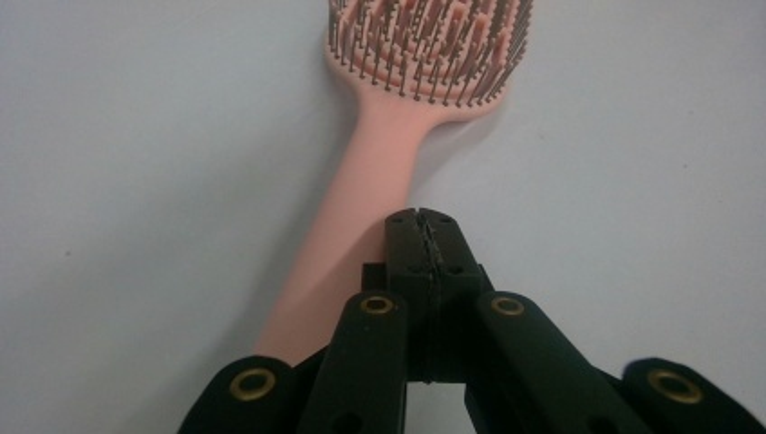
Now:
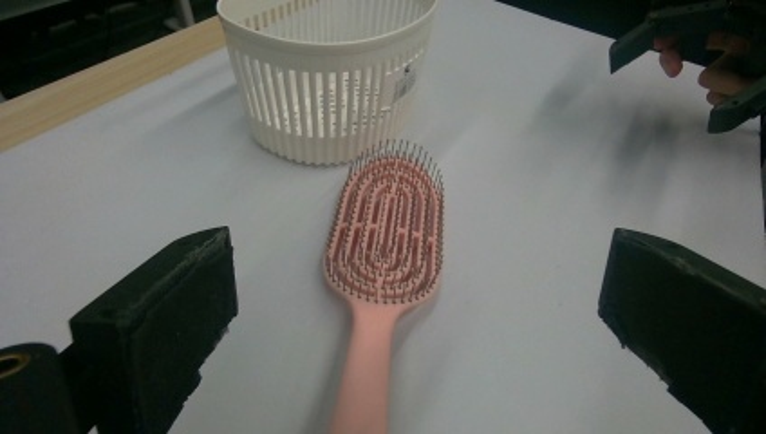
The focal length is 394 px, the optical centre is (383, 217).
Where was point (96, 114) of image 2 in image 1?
out of view
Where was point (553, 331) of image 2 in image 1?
[669, 200]
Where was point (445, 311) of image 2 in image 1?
[506, 142]
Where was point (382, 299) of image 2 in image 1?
[411, 93]
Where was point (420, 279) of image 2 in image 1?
[477, 80]
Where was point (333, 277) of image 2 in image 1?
[336, 52]
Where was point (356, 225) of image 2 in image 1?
out of view
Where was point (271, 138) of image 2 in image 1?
out of view
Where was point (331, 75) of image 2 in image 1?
out of view
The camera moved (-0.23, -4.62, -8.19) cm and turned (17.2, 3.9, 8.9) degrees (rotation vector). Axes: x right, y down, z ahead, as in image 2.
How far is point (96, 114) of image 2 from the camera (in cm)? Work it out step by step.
Same point in image 1: out of view, so can't triangulate
Estimated depth ~ 31.9 cm
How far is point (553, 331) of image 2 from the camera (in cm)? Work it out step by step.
Same point in image 1: (669, 200)
Lens distortion: small
Without the rotation = (669, 200) rotated by (-17.2, -3.9, -8.9) degrees = (637, 276)
Shift in x = 637 - 553 = 84 px
Pixels from centre = 637 - 383 = 254 px
Depth = (focal length * move right - pixels from centre * move ahead) / shift = (394 * (-0.23) - 254 * (-8.19)) / 84 = (-90.62 - (-2080.26)) / 84 = 1989.64 / 84 = 23.7 cm
